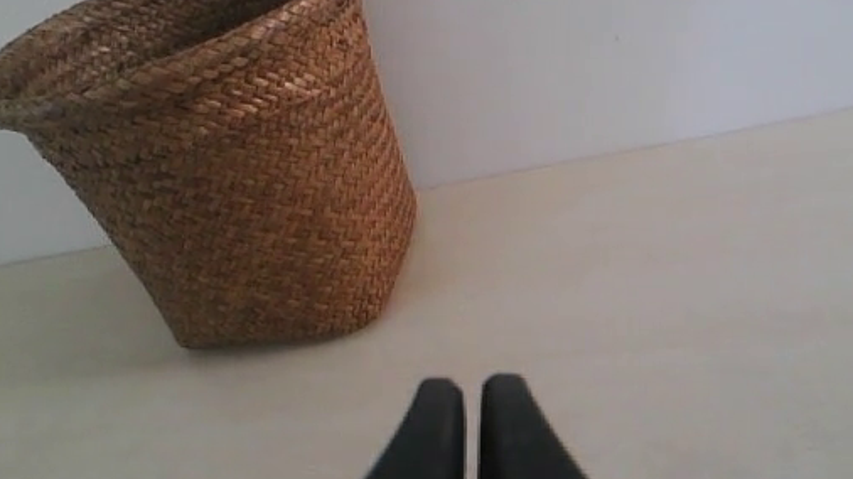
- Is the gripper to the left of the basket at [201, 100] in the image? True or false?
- false
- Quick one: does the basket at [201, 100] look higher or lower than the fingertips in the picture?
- higher
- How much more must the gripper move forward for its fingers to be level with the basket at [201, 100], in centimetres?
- 35.9 cm
